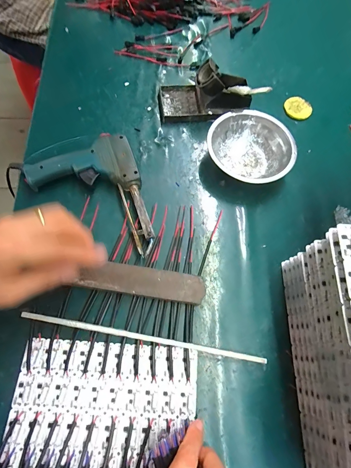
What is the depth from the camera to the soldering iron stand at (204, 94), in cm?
42.1
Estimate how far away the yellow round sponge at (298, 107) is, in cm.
45.8
